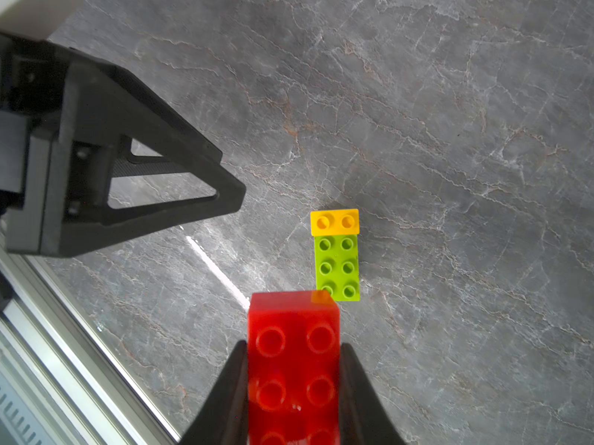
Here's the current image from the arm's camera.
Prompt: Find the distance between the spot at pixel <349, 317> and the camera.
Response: 23.5 centimetres

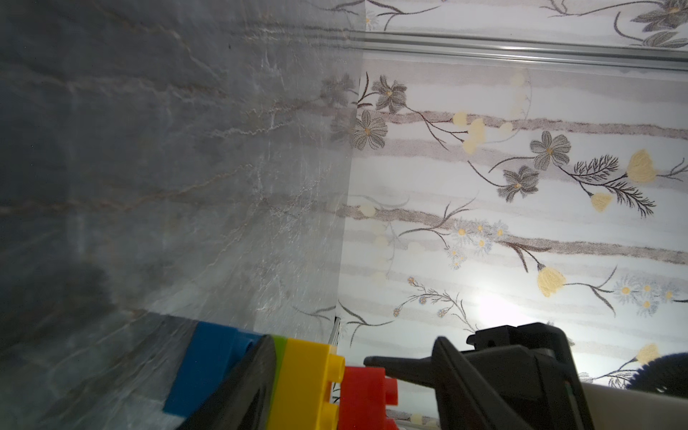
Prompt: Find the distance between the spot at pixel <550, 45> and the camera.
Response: 58.3 centimetres

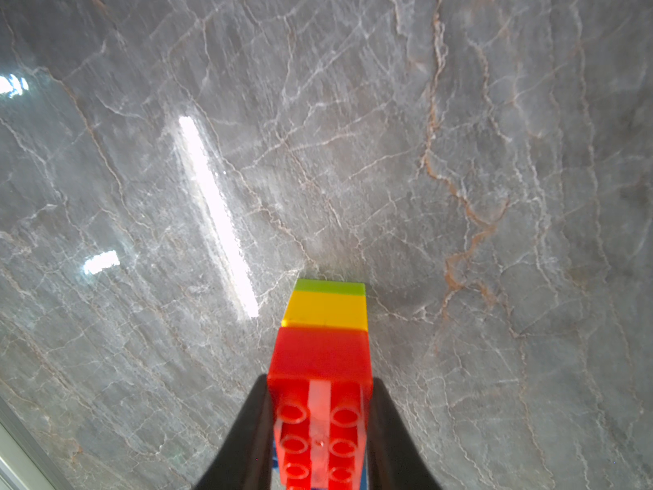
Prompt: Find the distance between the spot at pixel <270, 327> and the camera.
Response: 13.4 centimetres

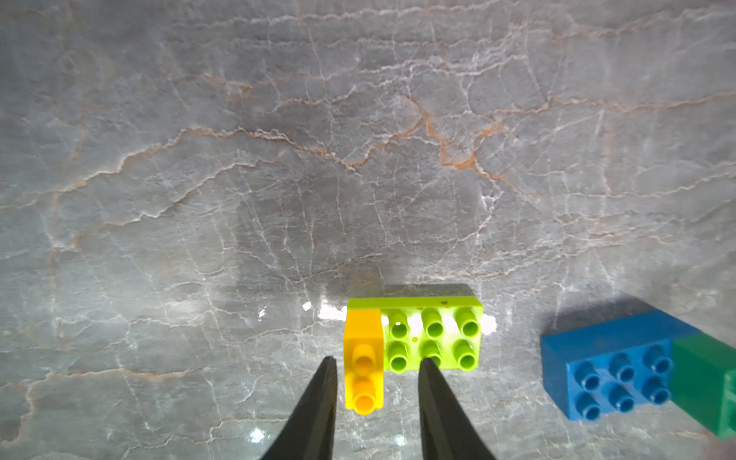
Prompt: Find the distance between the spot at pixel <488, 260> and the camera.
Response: 12.2 centimetres

